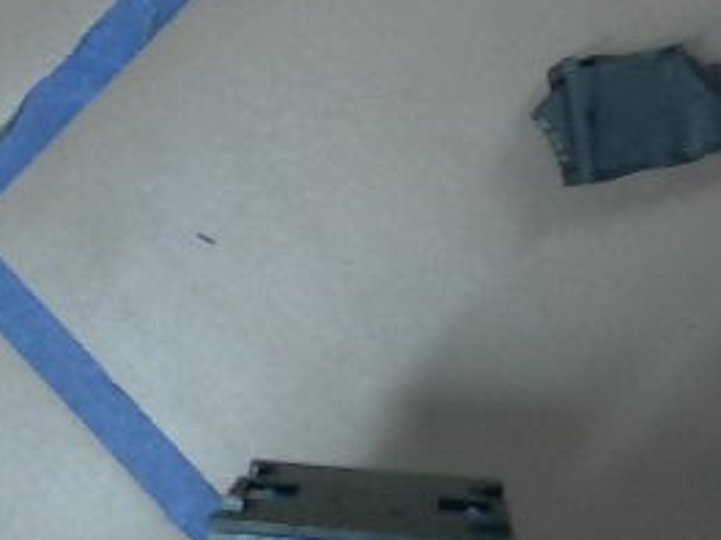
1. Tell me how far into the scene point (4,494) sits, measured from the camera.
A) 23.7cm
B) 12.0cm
A
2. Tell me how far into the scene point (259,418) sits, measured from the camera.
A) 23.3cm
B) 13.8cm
A
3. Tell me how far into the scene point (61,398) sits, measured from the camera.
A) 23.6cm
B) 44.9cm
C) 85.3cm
A
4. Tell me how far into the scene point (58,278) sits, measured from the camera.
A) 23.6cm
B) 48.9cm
A
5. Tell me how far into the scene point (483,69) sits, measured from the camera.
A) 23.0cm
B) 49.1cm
A
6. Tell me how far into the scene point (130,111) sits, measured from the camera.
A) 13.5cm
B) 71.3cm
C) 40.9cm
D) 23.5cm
D
